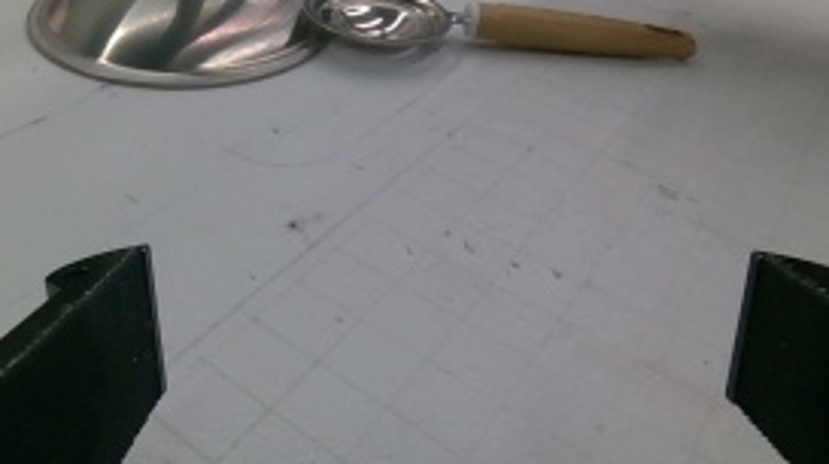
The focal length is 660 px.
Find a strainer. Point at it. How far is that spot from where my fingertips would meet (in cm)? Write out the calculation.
Where the fingertips would meet: pixel (439, 283), depth: about 11.2 cm
Strainer: pixel (496, 25), depth: about 32.9 cm
Forward = object depth - fingertip depth = 32.9 - 11.2 = 21.7 cm
Right of the fingertips: about 4.9 cm
Down from the fingertips: about -11.6 cm
Straight-line distance = sqrt(forward^2 + right^2 + down^2) = sqrt(21.7^2 + 4.9^2 + (-11.6)^2) = 25.1 cm
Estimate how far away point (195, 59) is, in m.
0.293
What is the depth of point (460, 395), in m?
0.174
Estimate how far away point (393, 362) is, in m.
0.180
